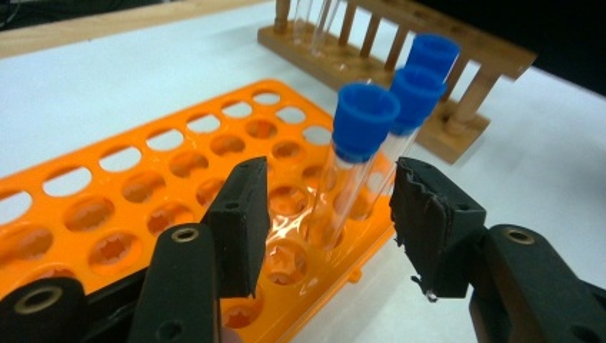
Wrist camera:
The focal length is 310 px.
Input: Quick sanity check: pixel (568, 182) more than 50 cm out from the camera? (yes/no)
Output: No
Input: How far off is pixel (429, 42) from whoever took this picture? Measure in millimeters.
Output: Approximately 110 mm.
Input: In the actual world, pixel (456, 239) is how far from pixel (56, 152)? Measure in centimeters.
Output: 24.0 cm or so.
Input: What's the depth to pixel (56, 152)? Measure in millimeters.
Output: About 203 mm from the camera.
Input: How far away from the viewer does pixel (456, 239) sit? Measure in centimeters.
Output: Somewhere near 7.2 cm.
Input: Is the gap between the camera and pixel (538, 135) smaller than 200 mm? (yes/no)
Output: No
